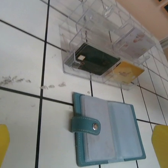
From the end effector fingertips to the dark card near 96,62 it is 0.191 m.
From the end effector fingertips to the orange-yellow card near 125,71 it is 0.253 m.
